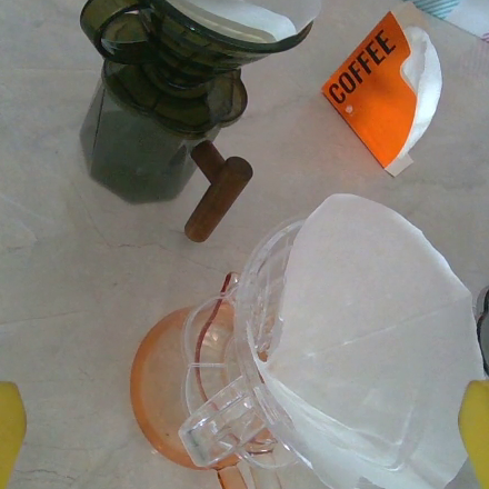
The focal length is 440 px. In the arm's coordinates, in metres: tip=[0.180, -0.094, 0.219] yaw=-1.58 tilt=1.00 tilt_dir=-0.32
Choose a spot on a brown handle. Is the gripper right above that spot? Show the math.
Brown handle: at (228, 175)
Spot straight below the gripper: (88, 443)
Error right in the picture ≈ 0.048 m
Error up in the picture ≈ 0.148 m
Picture right, in the arm's axes = (cos(yaw), sin(yaw)) = (cos(-1.58), sin(-1.58)) = (-0.009, -1.000)
Picture up, in the arm's axes = (-sin(yaw), cos(yaw)) = (1.000, -0.009)
Move = error right * picture right + error up * picture up = 0.048 * (-0.009, -1.000) + 0.148 * (1.000, -0.009) = (0.148, -0.049) m
New position = tip + move = (0.180, -0.094) + (0.148, -0.049) = (0.328, -0.143) m
Distance to move = sqrt(0.148^2 + (-0.049)^2) = 0.156 m
Lined up (within 0.02 m)? 0.156 >= 0.02, so no
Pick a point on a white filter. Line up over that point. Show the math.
White filter: at (371, 366)
Spot straight below the gripper: (88, 443)
Error right in the picture ≈ 0.089 m
Error up in the picture ≈ 0.026 m
Picture right, in the arm's axes = (cos(yaw), sin(yaw)) = (cos(-1.58), sin(-1.58)) = (-0.009, -1.000)
Picture up, in the arm's axes = (-sin(yaw), cos(yaw)) = (1.000, -0.009)
Move = error right * picture right + error up * picture up = 0.089 * (-0.009, -1.000) + 0.026 * (1.000, -0.009) = (0.025, -0.089) m
New position = tip + move = (0.180, -0.094) + (0.025, -0.089) = (0.205, -0.183) m
Distance to move = sqrt(0.025^2 + (-0.089)^2) = 0.092 m
Lined up already (within 0.02 m)? 0.092 >= 0.02, so no
